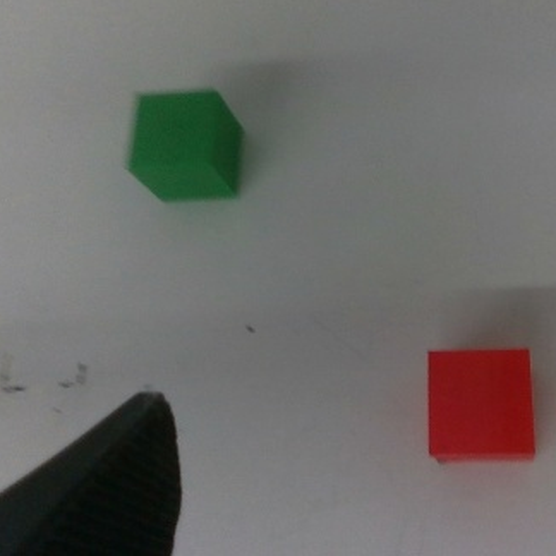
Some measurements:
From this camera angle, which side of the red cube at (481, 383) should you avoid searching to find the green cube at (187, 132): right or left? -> Right
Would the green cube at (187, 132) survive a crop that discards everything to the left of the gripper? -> No
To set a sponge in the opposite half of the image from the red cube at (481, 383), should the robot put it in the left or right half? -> Left
